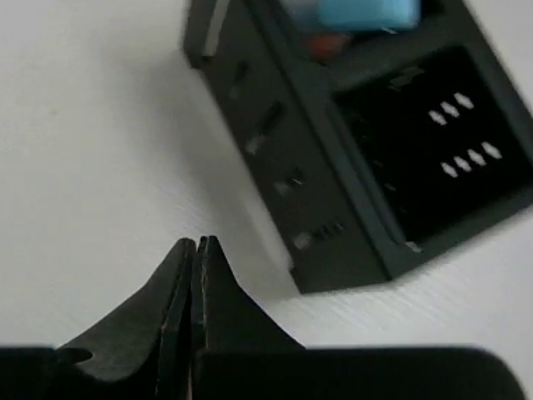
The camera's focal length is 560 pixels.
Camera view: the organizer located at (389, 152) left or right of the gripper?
right
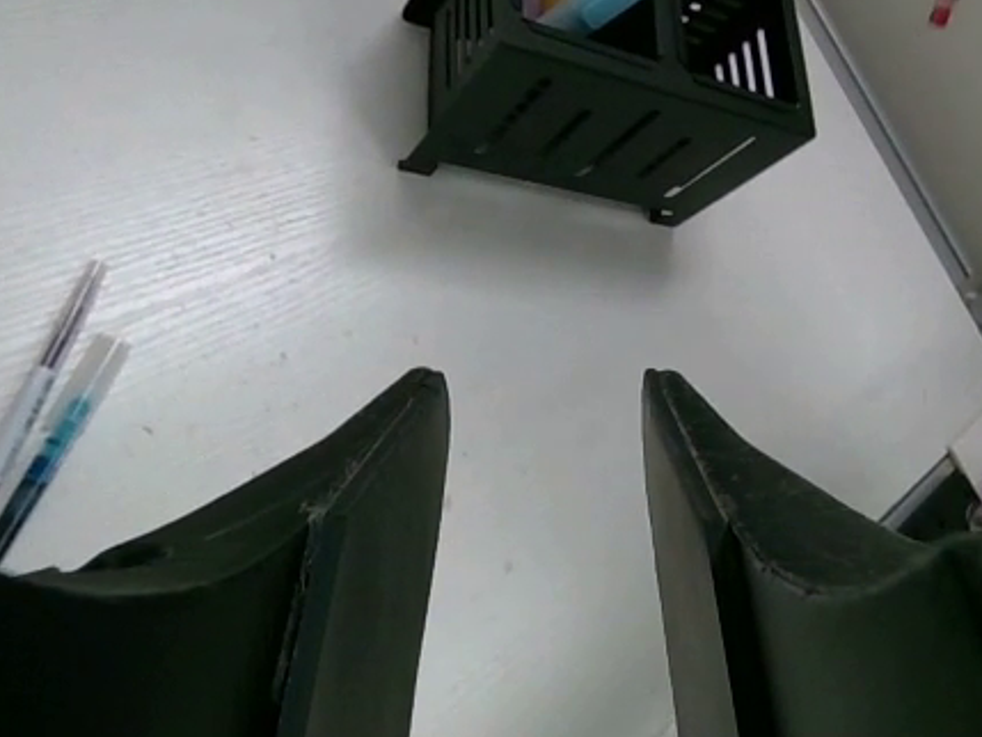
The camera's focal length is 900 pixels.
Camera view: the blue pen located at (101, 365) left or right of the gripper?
left
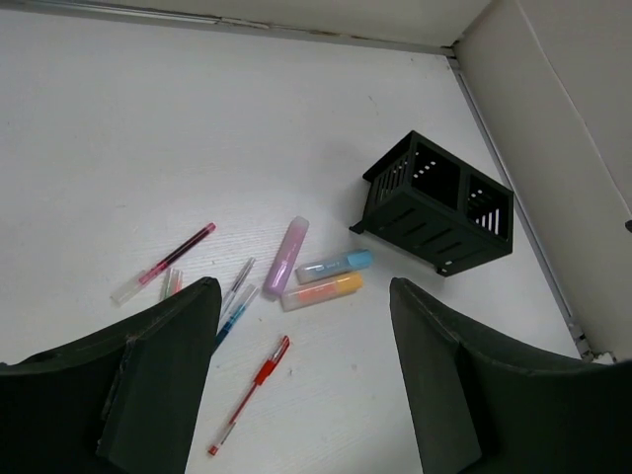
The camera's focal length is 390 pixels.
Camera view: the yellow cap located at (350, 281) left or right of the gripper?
right
